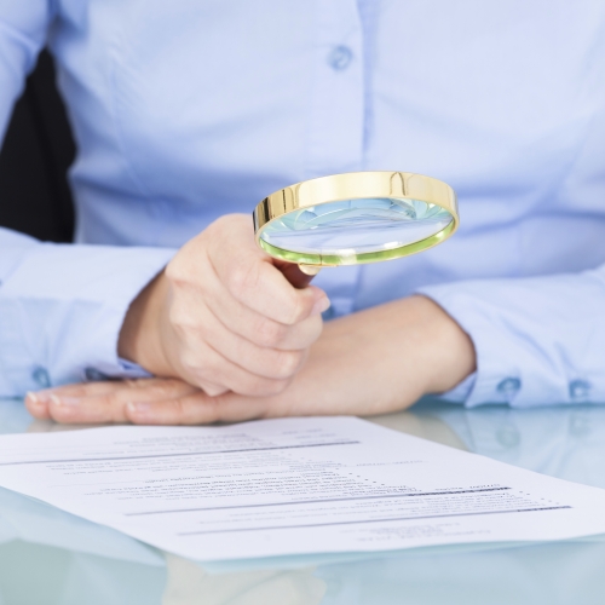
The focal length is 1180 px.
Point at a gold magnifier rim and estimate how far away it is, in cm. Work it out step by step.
Location: (355, 192)
Edges: (253, 219), (456, 200)
Apparent size = sqrt((456 - 253)^2 + (219 - 200)^2) = 204 px
True size ≈ 9.0 cm
Distance from the camera = focal length * true size / apparent size = 1180 * 9.0 / 204 = 52.1 cm
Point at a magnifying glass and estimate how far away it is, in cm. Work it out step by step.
Location: (355, 219)
Edges: (255, 229), (456, 207)
Apparent size = sqrt((456 - 255)^2 + (229 - 207)^2) = 202 px
True size ≈ 9.4 cm
Distance from the camera = focal length * true size / apparent size = 1180 * 9.4 / 202 = 54.9 cm
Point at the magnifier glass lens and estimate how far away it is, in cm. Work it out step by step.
Location: (357, 226)
Edges: (260, 236), (451, 217)
Apparent size = sqrt((451 - 260)^2 + (236 - 217)^2) = 192 px
True size ≈ 9.1 cm
Distance from the camera = focal length * true size / apparent size = 1180 * 9.1 / 192 = 55.9 cm
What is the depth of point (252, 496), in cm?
55.2
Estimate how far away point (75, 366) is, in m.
0.77
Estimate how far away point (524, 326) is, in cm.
79.1
